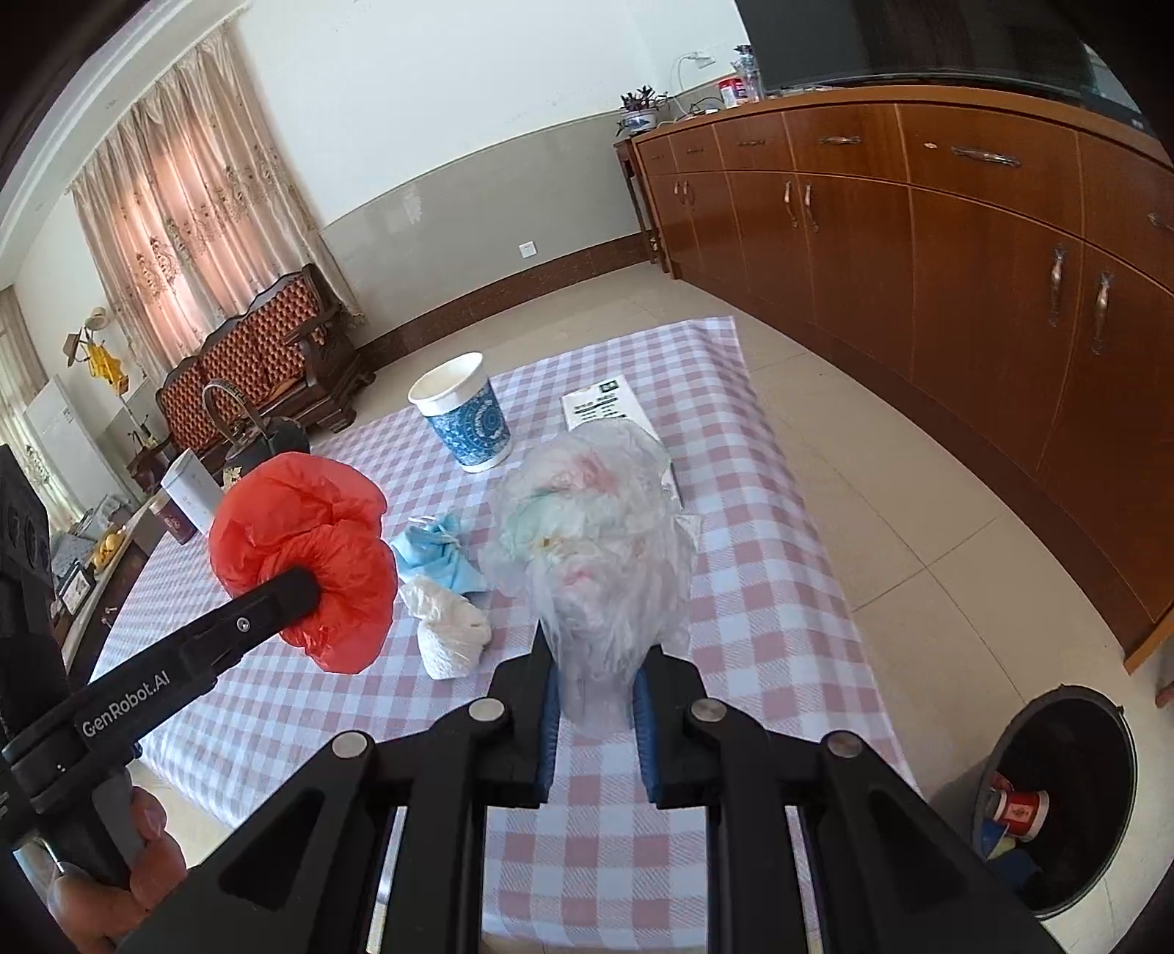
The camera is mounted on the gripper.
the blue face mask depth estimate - 279 millimetres
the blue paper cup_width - 57 millimetres
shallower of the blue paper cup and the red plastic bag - The red plastic bag
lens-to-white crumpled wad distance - 224 millimetres
